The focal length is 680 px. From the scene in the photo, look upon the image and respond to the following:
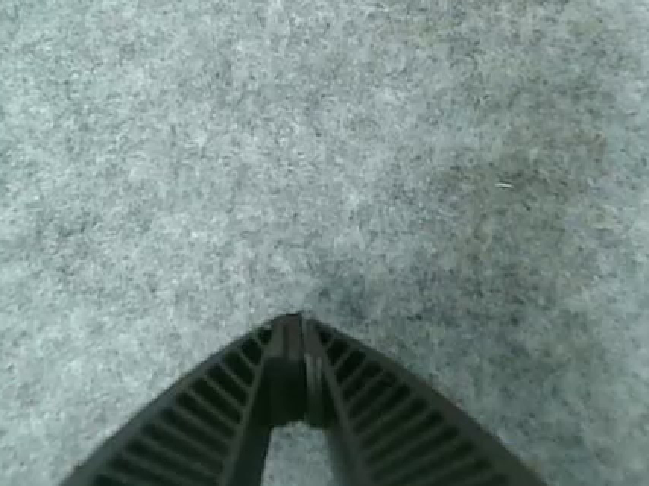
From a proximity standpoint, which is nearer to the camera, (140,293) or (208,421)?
(208,421)

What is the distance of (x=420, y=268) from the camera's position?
16.2cm

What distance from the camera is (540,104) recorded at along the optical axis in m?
0.17

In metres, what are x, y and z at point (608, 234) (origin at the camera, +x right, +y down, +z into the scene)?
(0.068, -0.002, 0.163)

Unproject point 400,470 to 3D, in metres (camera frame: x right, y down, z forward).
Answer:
(0.010, 0.029, 0.088)

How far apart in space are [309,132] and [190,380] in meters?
0.08

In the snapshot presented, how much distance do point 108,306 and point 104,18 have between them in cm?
7.7

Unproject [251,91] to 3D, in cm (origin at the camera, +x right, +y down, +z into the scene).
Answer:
(-1.9, -3.9, 17.5)

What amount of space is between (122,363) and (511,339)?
3.51 inches

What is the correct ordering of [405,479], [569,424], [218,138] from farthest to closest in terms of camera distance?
1. [218,138]
2. [569,424]
3. [405,479]

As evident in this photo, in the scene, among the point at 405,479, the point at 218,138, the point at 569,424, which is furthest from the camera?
the point at 218,138

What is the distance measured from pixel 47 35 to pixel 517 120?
0.12 metres

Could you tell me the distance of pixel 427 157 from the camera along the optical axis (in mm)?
169

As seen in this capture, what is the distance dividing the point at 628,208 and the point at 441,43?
0.06 metres

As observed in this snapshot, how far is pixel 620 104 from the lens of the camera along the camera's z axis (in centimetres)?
17.1

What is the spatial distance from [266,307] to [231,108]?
5.2cm

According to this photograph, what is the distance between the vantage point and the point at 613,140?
0.17 metres

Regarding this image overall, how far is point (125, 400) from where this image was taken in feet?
0.52

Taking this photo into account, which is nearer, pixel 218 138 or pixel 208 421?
pixel 208 421

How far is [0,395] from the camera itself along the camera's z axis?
158 mm

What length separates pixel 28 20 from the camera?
7.20 inches

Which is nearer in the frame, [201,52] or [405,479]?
[405,479]

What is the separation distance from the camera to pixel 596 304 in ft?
0.52
